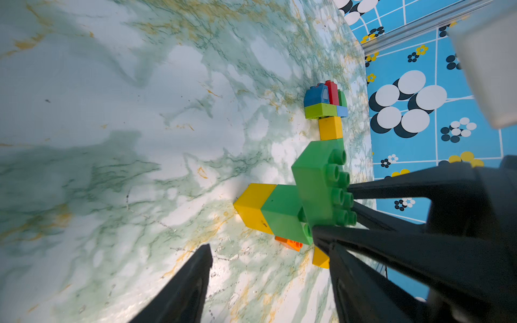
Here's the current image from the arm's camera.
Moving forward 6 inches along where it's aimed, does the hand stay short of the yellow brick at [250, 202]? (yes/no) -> No
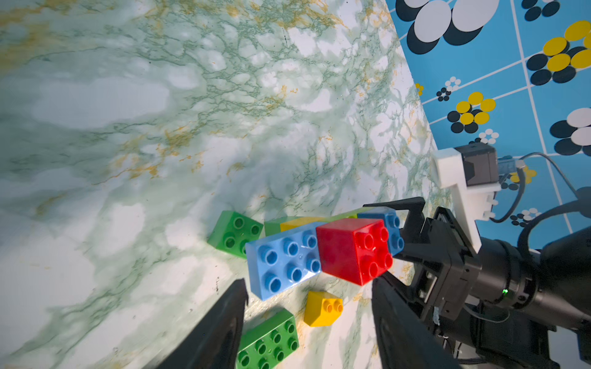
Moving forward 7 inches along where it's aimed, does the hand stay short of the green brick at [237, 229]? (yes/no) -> No
